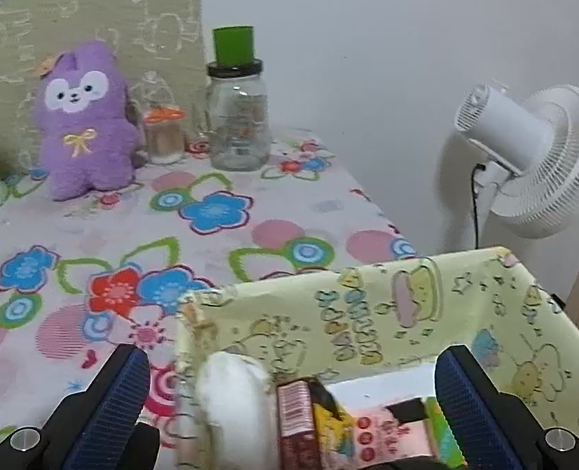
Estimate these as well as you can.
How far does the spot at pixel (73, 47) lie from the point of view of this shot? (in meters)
Around 0.541 m.

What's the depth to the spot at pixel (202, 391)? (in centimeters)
Around 16.5 cm.

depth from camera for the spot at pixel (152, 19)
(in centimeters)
Around 55.7 cm.

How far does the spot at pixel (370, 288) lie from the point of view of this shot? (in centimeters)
Around 23.0 cm.

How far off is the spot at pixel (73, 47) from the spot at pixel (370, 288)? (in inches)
Around 22.4 in.

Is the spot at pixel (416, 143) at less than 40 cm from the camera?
No.

